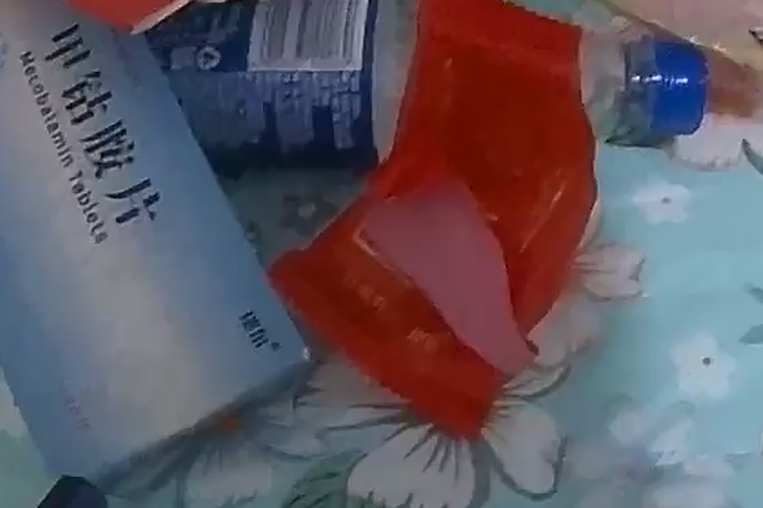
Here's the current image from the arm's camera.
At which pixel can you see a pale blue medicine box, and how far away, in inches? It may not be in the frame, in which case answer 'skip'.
101,219, 7.9 inches

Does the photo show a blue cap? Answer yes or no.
Yes

